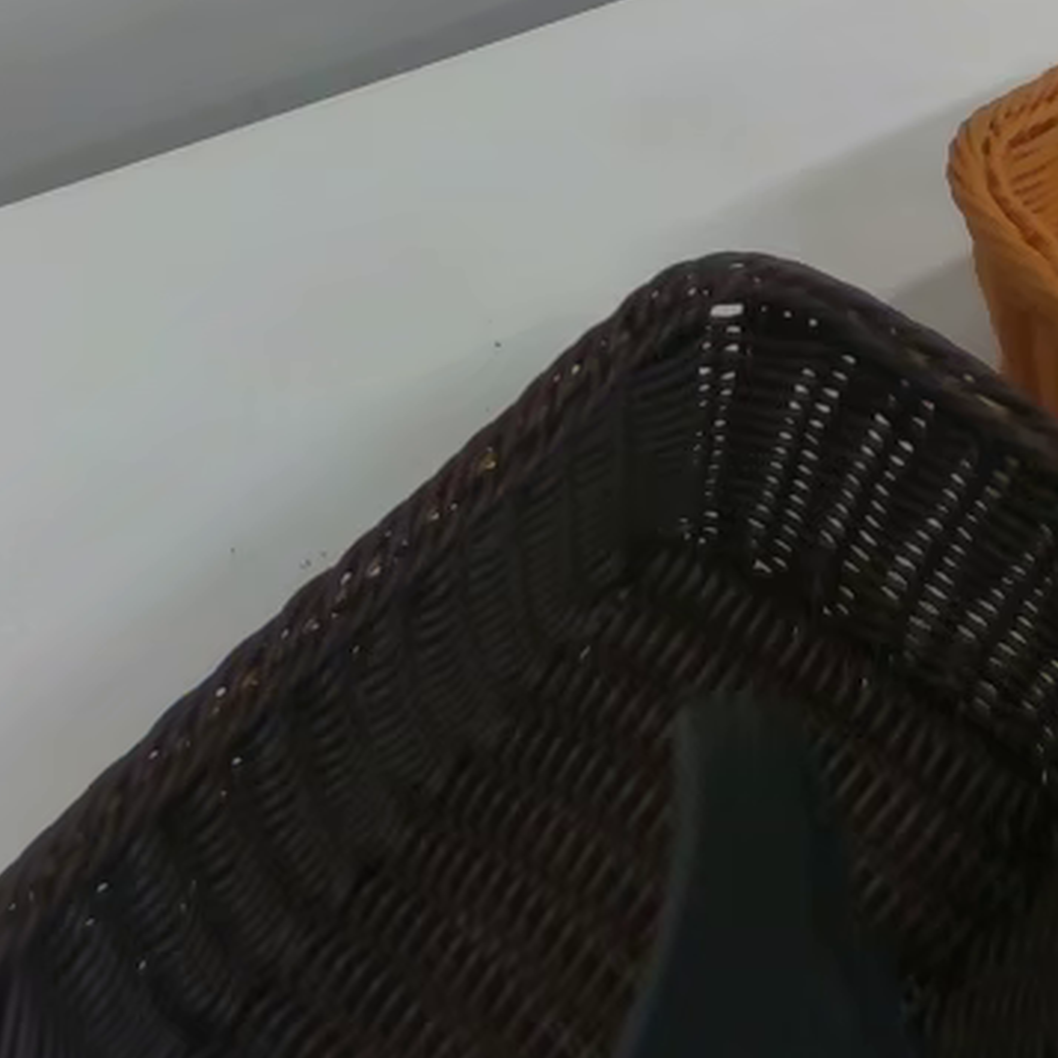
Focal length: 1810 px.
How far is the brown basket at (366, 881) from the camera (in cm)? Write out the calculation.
True size ≈ 18.4 cm
Opposite edges: (626, 303), (626, 1015)
Size in the image = 1015 - 303 = 712 px
Distance = focal length × true size / size in the image = 1810 × 18.4 / 712 = 46.8 cm
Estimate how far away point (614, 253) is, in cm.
65.9
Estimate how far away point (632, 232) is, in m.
0.667
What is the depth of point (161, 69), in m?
0.765
